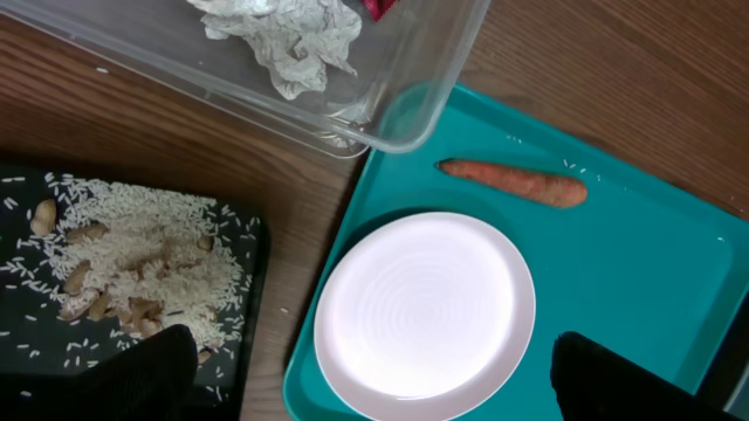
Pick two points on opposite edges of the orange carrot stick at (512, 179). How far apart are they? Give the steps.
Real size ~ 12.4 cm
Edges: (440, 162), (586, 198)
Size in pixels = sqrt((586 - 440)**2 + (198 - 162)**2) = 150 px
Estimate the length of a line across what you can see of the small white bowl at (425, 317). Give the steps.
Real size ~ 18.5 cm
Edges: (316, 316), (534, 316)
Size in pixels = 534 - 316 = 218 px
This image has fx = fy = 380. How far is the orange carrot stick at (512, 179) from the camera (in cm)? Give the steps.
Distance from the camera = focal length * real size / size in pixels = 380 * 12.4 / 150 = 31.4 cm
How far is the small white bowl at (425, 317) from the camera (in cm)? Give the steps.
Distance from the camera = focal length * real size / size in pixels = 380 * 18.5 / 218 = 32.2 cm
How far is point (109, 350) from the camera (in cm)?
27.8
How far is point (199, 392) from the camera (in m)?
0.297
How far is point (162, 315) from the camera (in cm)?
26.9
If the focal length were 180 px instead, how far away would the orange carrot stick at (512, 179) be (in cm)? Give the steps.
Distance from the camera = focal length * real size / size in pixels = 180 * 12.4 / 150 = 14.9 cm
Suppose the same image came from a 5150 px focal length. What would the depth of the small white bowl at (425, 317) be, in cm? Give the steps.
Distance from the camera = focal length * real size / size in pixels = 5150 * 18.5 / 218 = 437.0 cm
